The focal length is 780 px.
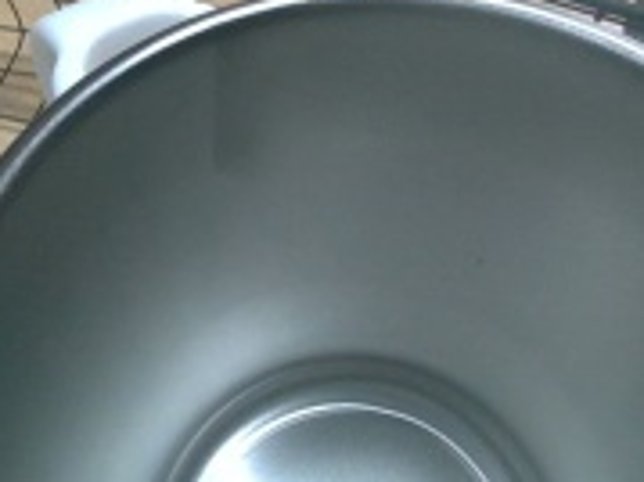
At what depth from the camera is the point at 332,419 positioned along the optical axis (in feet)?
0.371

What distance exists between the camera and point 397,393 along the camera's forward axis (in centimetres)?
11.3

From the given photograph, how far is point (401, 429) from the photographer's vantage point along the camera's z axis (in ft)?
0.370

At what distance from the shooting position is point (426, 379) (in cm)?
11.1

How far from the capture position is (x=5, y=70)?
0.204 metres

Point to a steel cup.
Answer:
(429, 285)

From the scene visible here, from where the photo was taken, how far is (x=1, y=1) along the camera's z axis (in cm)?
21.6

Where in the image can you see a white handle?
(109, 19)

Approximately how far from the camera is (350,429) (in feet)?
0.369
